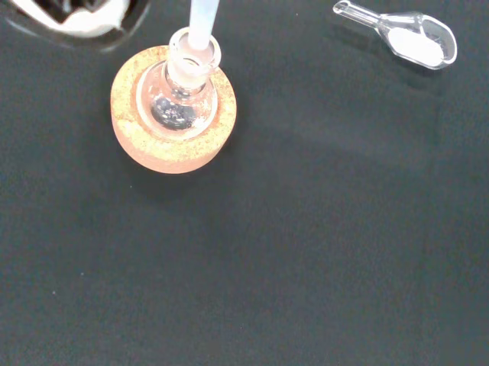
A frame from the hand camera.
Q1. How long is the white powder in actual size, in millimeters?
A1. 50 mm

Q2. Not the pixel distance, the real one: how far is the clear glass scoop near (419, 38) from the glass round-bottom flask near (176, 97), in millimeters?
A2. 223 mm

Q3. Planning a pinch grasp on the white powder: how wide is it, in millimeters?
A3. 21 mm

